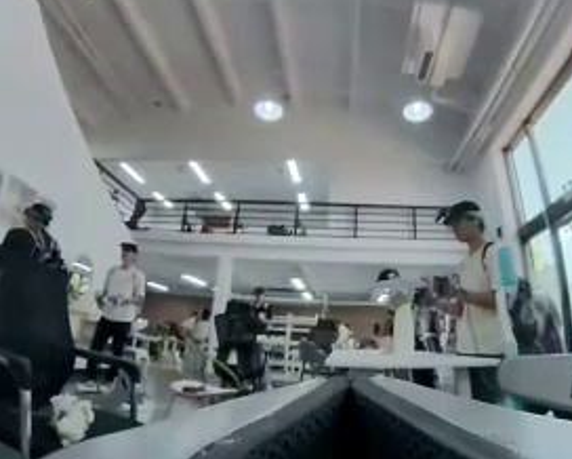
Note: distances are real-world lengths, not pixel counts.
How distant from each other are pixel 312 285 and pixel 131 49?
19.733 ft

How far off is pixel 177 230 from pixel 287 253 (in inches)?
97.50

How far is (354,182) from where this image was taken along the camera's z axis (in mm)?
6175

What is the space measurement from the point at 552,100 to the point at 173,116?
7.368 meters

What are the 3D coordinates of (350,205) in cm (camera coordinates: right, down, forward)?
(123.9, -47.3, 606.4)

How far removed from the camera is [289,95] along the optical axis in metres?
6.346

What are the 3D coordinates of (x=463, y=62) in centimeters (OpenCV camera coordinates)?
(270.8, -266.1, 412.6)

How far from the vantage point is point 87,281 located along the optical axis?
149.94 inches

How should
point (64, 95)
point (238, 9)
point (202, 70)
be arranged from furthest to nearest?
1. point (202, 70)
2. point (238, 9)
3. point (64, 95)

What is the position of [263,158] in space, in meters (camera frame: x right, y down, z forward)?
(-0.470, -1.447, 6.494)

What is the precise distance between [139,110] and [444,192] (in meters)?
7.122

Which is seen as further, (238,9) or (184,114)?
(184,114)

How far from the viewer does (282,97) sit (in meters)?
6.698

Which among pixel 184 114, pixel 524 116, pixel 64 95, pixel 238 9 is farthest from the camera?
pixel 184 114

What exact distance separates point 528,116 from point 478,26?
5.688ft

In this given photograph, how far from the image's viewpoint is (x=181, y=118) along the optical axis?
273.61 inches

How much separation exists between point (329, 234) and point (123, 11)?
550.2cm

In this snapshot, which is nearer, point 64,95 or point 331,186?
point 64,95

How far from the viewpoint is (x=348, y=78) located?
586.4 cm

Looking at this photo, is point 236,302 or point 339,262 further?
point 339,262

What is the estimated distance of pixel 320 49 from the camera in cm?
531.7

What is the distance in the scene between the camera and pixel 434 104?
17.782 feet

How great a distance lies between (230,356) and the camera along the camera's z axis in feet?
10.120
